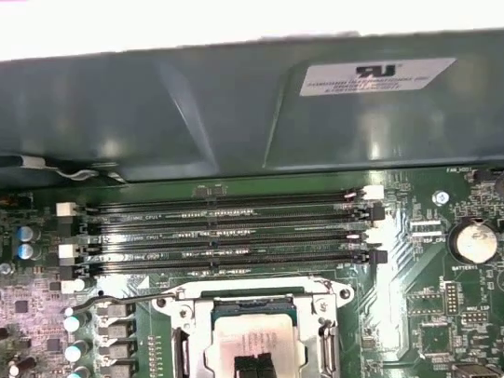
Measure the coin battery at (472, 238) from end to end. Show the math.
True size: about 2.3 cm
Edge pixels: (472, 218), (472, 263)
Apparent size = 263 - 218 = 45 px
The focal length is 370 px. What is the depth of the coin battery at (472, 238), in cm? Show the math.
Depth = focal length * true size / apparent size = 370 * 2.3 / 45 = 18.9 cm
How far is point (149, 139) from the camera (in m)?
0.123
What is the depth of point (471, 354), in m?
0.187
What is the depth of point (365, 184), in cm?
18.9
